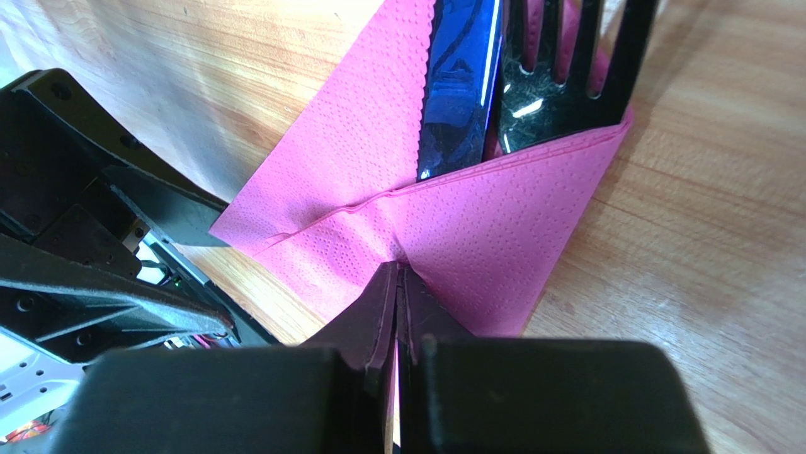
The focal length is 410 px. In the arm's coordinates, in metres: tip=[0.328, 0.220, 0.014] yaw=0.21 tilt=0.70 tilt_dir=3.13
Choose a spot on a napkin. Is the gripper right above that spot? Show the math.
Napkin: at (492, 227)
Spot straight below the gripper: (404, 264)
Error right in the image ≈ 0.035 m
Error up in the image ≈ 0.046 m
Image right, in the arm's axes = (cos(yaw), sin(yaw)) = (cos(0.21), sin(0.21)) = (0.978, 0.208)
Image up, in the arm's axes = (-sin(yaw), cos(yaw)) = (-0.208, 0.978)
Move = error right × image right + error up × image up = 0.035 × (0.978, 0.208) + 0.046 × (-0.208, 0.978) = (0.025, 0.052) m
Goal = tip + move = (0.328, 0.220) + (0.025, 0.052) = (0.353, 0.272) m
Distance to move = √(0.025² + 0.052²) = 0.058 m
Lined up (within 0.02 m)? 0.058 ≥ 0.02, so no
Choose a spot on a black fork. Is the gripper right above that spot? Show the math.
Black fork: at (554, 105)
Spot straight below the gripper: (404, 264)
Error right in the image ≈ 0.042 m
Error up in the image ≈ 0.079 m
Image right, in the arm's axes = (cos(yaw), sin(yaw)) = (cos(0.21), sin(0.21)) = (0.978, 0.208)
Image up, in the arm's axes = (-sin(yaw), cos(yaw)) = (-0.208, 0.978)
Move = error right × image right + error up × image up = 0.042 × (0.978, 0.208) + 0.079 × (-0.208, 0.978) = (0.025, 0.086) m
Goal = tip + move = (0.328, 0.220) + (0.025, 0.086) = (0.353, 0.306) m
Distance to move = √(0.025² + 0.086²) = 0.090 m
Lined up (within 0.02 m)? 0.090 ≥ 0.02, so no
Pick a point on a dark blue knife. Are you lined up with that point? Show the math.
Dark blue knife: at (459, 85)
Spot straight below the gripper: (404, 264)
Error right in the image ≈ 0.022 m
Error up in the image ≈ 0.077 m
Image right, in the arm's axes = (cos(yaw), sin(yaw)) = (cos(0.21), sin(0.21)) = (0.978, 0.208)
Image up, in the arm's axes = (-sin(yaw), cos(yaw)) = (-0.208, 0.978)
Move = error right × image right + error up × image up = 0.022 × (0.978, 0.208) + 0.077 × (-0.208, 0.978) = (0.005, 0.080) m
Goal = tip + move = (0.328, 0.220) + (0.005, 0.080) = (0.333, 0.300) m
Distance to move = √(0.005² + 0.080²) = 0.080 m
Lined up (within 0.02 m)? 0.080 ≥ 0.02, so no
